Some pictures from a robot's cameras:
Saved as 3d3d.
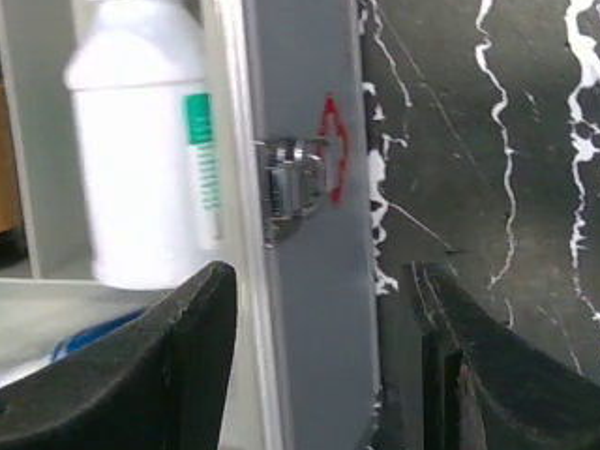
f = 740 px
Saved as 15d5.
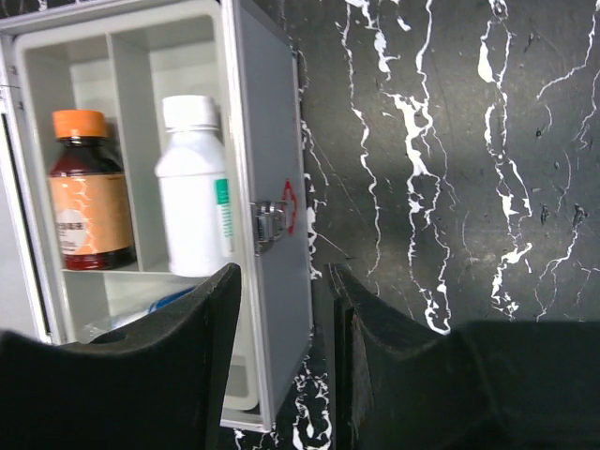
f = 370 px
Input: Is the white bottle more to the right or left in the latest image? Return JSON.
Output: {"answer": "left"}
